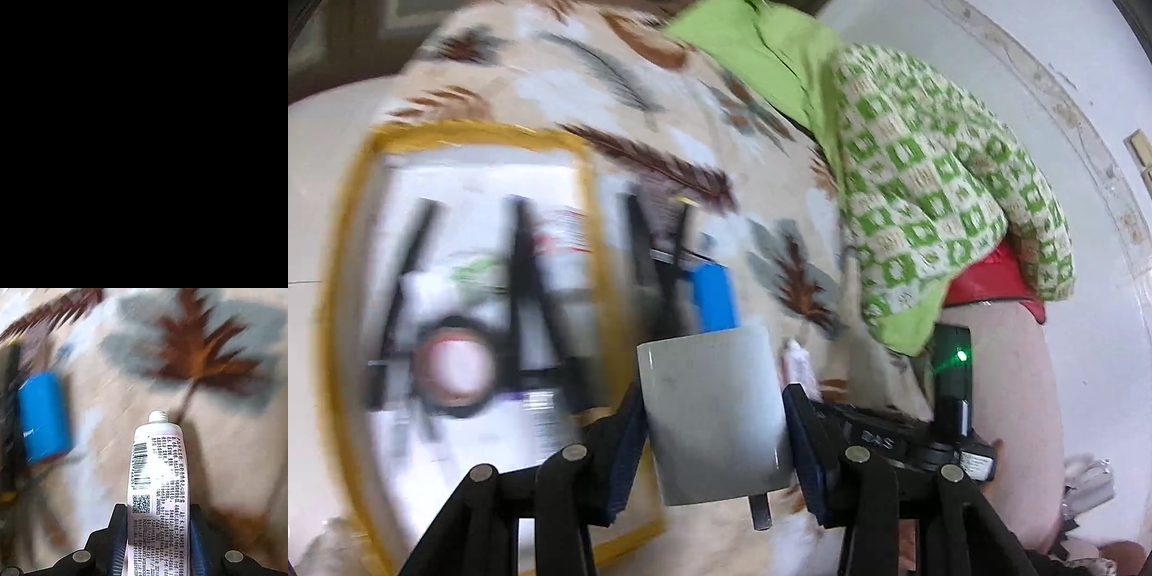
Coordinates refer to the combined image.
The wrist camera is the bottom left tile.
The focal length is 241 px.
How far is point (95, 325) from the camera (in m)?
0.187
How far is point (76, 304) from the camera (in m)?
0.206
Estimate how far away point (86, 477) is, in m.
0.159
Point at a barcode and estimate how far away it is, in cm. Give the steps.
Pixel: (140, 464)
Opposite edges: (140, 443), (140, 489)
Apparent size = 489 - 443 = 46 px
Real size: about 2.4 cm
Depth = focal length * real size / apparent size = 241 * 2.4 / 46 = 12.6 cm
